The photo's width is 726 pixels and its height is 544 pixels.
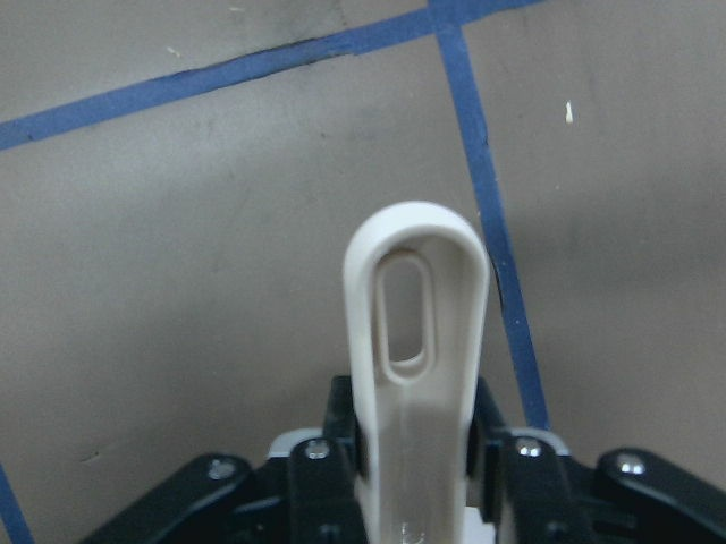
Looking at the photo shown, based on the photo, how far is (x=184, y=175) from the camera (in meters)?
0.212

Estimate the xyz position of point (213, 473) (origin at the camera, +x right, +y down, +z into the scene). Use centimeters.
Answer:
(-3.0, 3.8, 10.1)

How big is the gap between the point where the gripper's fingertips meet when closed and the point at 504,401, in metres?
0.086

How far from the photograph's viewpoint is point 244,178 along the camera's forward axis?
21.2 cm

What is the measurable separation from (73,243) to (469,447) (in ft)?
0.574

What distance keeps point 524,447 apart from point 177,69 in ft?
0.602

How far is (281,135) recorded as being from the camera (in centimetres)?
21.0

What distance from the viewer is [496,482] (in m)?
0.116

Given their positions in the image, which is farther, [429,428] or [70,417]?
[70,417]

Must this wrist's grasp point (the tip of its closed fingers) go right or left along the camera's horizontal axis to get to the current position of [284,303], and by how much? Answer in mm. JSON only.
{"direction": "left", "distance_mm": 48}

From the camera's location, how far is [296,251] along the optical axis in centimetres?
21.7

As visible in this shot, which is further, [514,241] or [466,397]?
[514,241]

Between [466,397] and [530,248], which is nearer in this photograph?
[466,397]

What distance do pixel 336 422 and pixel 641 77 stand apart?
18.0 centimetres

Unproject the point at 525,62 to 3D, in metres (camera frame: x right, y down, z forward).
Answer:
(0.060, -0.081, 0.206)

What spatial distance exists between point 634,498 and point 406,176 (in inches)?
5.70

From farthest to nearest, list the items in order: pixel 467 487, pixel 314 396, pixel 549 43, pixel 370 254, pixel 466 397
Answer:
pixel 314 396 → pixel 549 43 → pixel 467 487 → pixel 466 397 → pixel 370 254

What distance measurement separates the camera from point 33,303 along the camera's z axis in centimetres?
22.0

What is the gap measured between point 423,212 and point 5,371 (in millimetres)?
208

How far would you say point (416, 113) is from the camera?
0.685 ft

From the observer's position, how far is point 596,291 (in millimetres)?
222

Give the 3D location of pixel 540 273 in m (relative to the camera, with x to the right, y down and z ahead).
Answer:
(0.070, 0.001, 0.220)

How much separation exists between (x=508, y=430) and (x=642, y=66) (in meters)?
0.163

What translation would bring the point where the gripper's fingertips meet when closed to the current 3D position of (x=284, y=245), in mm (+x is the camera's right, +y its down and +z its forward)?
(-47, -49, 58)

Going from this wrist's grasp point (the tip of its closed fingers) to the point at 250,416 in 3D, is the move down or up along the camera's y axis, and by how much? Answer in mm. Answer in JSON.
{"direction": "down", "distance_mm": 24}

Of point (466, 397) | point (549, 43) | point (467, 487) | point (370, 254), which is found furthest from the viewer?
point (549, 43)

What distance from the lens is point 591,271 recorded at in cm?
22.0
